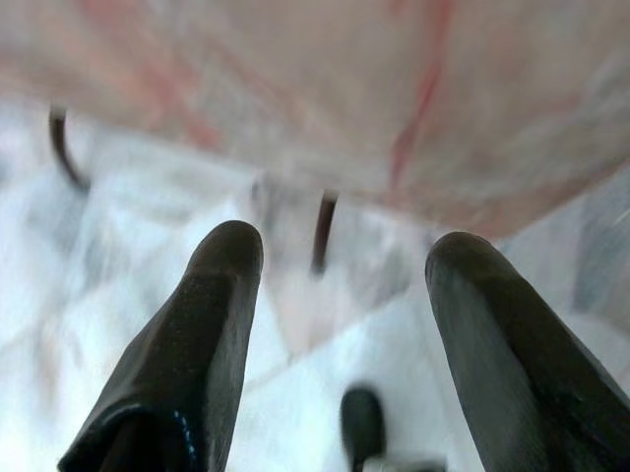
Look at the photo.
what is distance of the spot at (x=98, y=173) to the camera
769 mm
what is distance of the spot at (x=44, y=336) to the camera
688 mm
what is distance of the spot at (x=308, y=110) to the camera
304 mm
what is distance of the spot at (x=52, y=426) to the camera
658 mm
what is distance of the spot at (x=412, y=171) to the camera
345 mm
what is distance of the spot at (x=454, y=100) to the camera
245 mm
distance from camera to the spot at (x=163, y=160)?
773 mm
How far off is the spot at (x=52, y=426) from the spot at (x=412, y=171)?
715 mm
